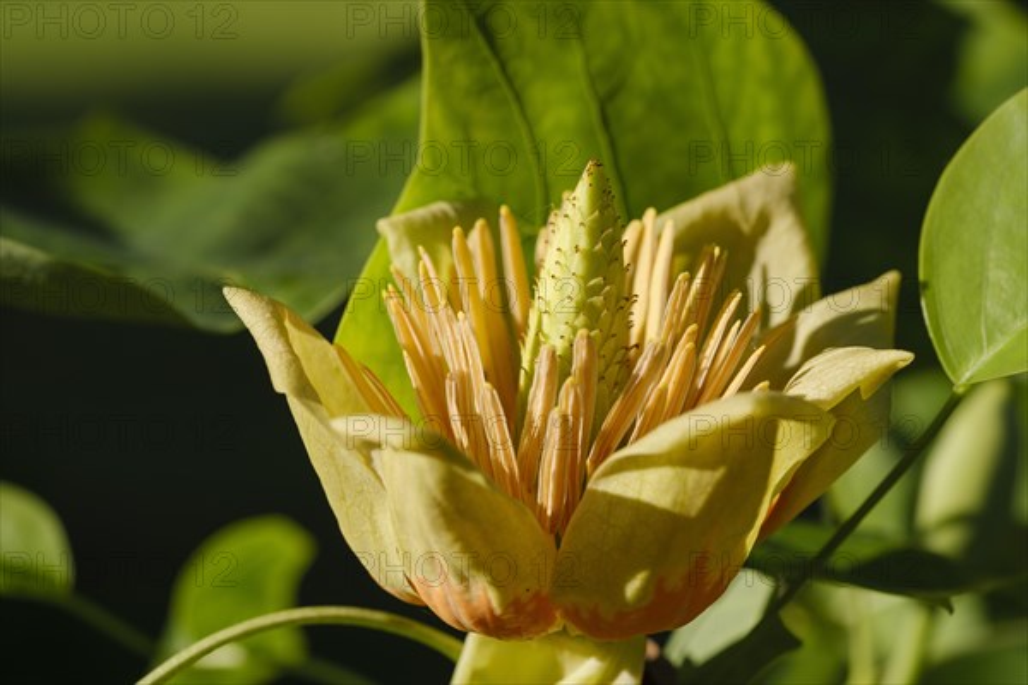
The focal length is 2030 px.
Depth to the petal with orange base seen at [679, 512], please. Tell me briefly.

I'd say 173 millimeters.

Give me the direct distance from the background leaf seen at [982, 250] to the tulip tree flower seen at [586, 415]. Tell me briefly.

Around 47 millimeters.

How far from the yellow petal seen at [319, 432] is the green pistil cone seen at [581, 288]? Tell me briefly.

My estimate is 29 millimeters.

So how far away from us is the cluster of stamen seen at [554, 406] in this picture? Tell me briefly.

It's roughly 188 millimeters from the lens.

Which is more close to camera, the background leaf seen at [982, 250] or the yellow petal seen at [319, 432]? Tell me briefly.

The yellow petal is nearer the lens.

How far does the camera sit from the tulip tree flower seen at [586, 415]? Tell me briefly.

Somewhere near 186 millimeters.

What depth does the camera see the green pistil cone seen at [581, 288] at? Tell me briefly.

The camera is 188 millimeters from the green pistil cone seen at [581, 288].

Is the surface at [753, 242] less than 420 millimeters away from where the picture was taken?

Yep

